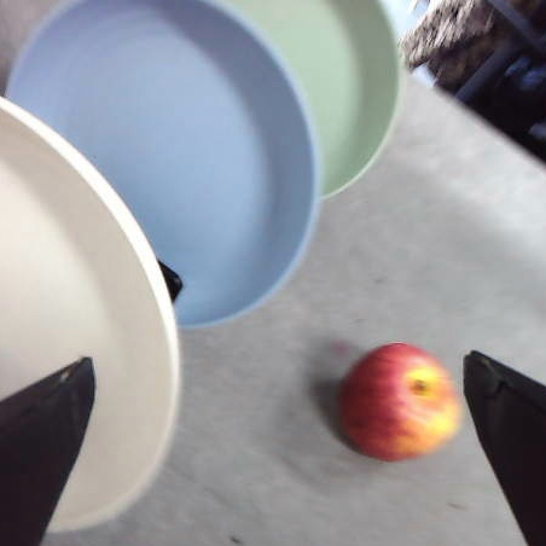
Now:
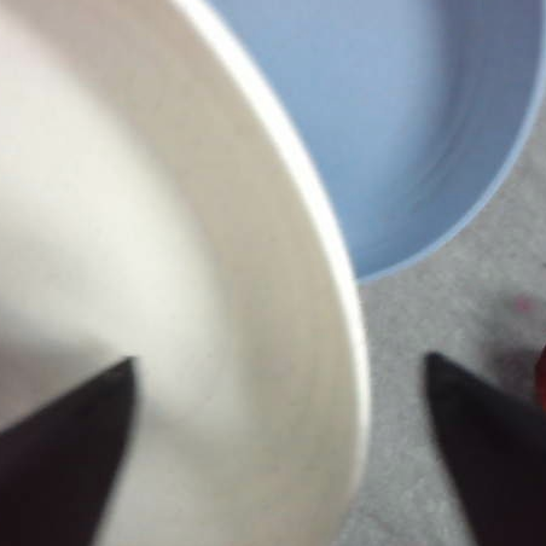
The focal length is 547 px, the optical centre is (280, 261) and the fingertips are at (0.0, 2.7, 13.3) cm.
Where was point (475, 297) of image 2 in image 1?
[305, 341]
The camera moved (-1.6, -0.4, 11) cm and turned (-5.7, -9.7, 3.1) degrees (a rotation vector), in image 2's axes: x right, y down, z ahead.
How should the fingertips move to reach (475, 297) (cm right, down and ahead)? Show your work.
Same point in image 1: (305, 341)
Lens distortion: small
Corrected for the turn = (305, 341) rotated by (5.7, 9.7, -3.1) degrees = (402, 283)
Parallax in x = 402 − 475 = -73 px
Pixels from centre = 402 − 280 = 122 px
Depth = (focal length × move right − pixels from centre × move ahead) ÷ parallax = (547 × (-1.6) − 122 × 11) ÷ (-73) = (-875.2 − 1342) ÷ (-73) = -2217.2 ÷ (-73) = 30.4 cm
Right of the camera = (x − centre x) × depth ÷ focal length = (475 − 280) × 30.4 ÷ 547 = 10.8 cm
Down from the camera = (y − centre y) × depth ÷ focal length = (297 − 261) × 30.4 ÷ 547 = 2.0 cm
From the fingertips = (right, down, depth) − fingertips = (10.8, 2.0, 30.4) − (0.0, 2.7, 13.3) = (10.8, -0.7, 17.1) cm
Between the fingers? no
